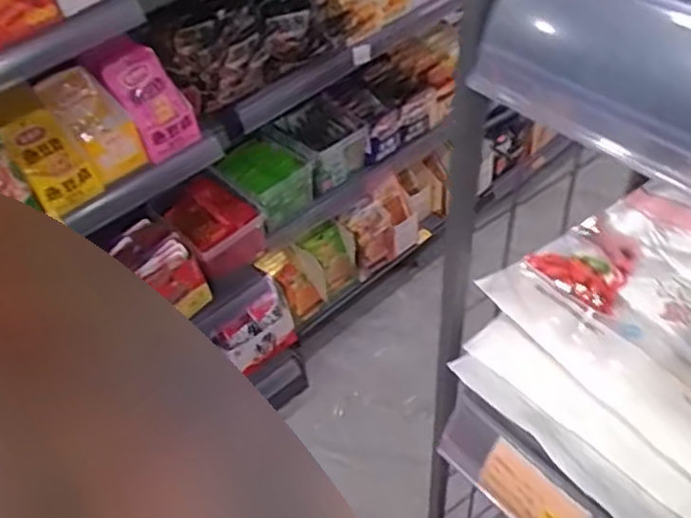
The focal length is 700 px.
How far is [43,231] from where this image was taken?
1.044 metres

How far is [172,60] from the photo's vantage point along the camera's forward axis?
1185 millimetres

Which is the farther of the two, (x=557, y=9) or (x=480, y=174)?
(x=480, y=174)

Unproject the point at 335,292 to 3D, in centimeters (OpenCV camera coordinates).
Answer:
(-2.5, 8.6, 177.7)

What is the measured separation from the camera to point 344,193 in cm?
166.6

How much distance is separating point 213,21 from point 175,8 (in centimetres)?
8.4

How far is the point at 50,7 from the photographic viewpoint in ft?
2.882

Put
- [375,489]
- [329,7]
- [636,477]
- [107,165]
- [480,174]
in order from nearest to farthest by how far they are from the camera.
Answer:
[636,477] → [107,165] → [329,7] → [375,489] → [480,174]

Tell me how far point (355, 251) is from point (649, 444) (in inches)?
56.05

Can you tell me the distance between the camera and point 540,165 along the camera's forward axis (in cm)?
210.5

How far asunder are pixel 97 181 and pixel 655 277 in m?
0.904

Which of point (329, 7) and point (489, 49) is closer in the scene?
point (489, 49)

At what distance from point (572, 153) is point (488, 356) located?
1935mm

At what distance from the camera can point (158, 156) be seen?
1126 mm

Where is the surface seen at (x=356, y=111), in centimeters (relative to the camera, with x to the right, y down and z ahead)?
(2.6, -34.9, 165.7)

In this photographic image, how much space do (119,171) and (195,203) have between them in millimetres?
377

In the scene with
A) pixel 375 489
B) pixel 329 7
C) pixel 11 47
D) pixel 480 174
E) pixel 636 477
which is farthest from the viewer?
pixel 480 174

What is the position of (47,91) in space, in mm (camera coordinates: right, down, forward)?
(-466, -262, 1096)

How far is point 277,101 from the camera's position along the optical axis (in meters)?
1.347

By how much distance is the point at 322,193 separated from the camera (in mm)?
1597

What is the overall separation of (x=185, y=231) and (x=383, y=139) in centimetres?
51.9

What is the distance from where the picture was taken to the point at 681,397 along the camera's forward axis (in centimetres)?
31.8

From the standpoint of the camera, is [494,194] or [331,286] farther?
[494,194]
